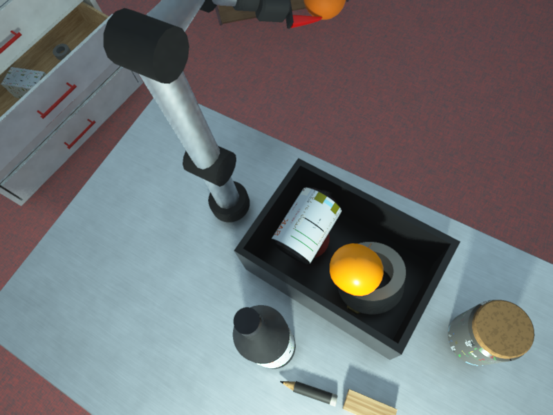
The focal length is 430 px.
Input: The block located at (366, 405): less than 1.6 metres from camera?
Output: Yep
Input: Is the bottle located at (263, 336) or is the surface at (142, 195) the farther one from the camera?
Output: I think the surface at (142, 195).
Input: Let me know the depth of the jar located at (491, 333).
Output: Depth: 0.602 metres.
Input: Is the marker located at (312, 392) less than 0.4 metres from the camera?
Output: Nope
Input: Tell me the distance from the viewpoint to the surface at (422, 197).
Output: About 1.520 metres.
